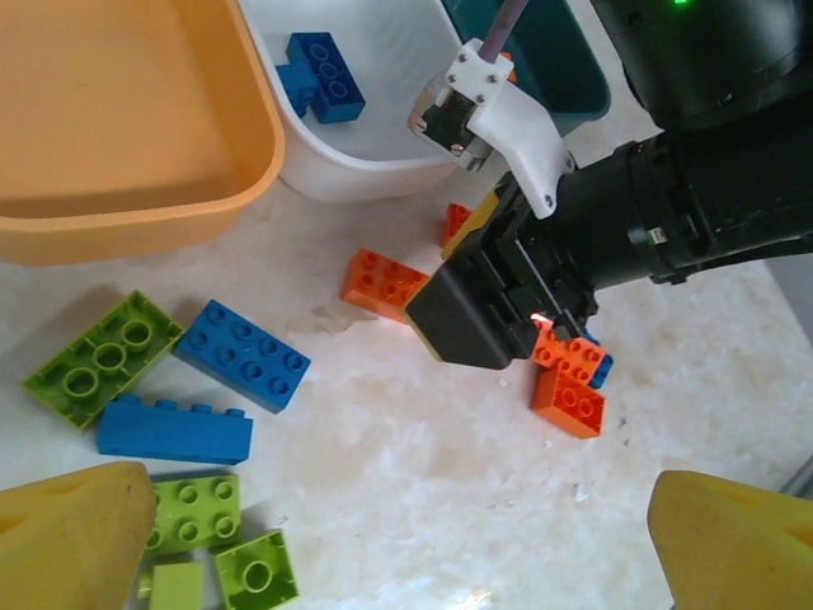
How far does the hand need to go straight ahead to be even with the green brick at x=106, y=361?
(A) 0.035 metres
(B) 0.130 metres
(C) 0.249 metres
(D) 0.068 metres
B
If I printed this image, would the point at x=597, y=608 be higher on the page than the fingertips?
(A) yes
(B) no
B
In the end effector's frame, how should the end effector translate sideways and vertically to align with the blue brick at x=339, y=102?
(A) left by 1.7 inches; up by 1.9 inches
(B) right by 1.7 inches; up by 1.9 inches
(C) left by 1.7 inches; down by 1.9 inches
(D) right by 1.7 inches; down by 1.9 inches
A
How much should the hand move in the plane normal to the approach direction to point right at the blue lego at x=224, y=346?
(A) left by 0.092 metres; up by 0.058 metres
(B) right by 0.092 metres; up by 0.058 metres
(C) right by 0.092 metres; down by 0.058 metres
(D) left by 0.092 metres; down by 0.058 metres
D
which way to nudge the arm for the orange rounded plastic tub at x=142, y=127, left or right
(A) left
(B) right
A
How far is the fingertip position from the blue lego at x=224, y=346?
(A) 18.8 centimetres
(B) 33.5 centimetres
A
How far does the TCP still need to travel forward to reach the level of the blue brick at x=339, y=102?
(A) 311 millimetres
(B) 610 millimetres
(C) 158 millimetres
A
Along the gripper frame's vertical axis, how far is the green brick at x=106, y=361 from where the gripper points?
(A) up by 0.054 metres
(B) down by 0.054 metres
B
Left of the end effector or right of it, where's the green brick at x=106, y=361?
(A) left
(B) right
A
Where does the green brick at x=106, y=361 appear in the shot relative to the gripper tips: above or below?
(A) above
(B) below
A
